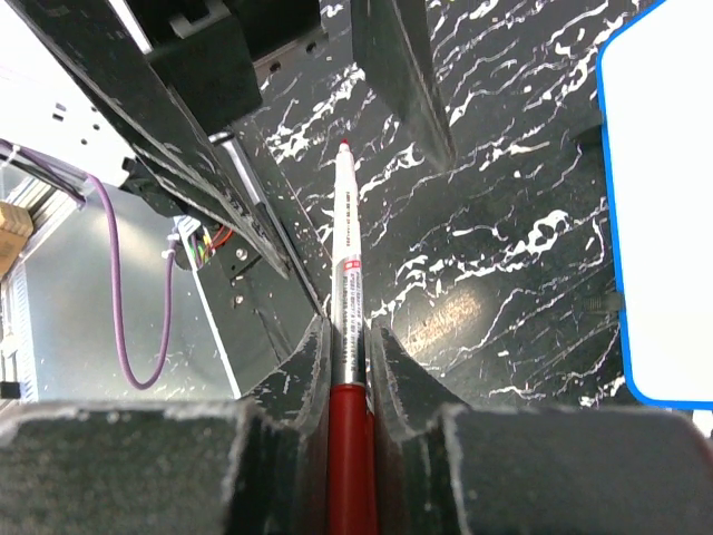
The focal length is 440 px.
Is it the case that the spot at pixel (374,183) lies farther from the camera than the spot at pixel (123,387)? Nope
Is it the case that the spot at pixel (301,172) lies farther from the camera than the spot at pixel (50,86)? Yep
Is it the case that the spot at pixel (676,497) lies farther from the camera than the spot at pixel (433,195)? Nope
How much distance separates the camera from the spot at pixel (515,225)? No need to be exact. Around 39 cm
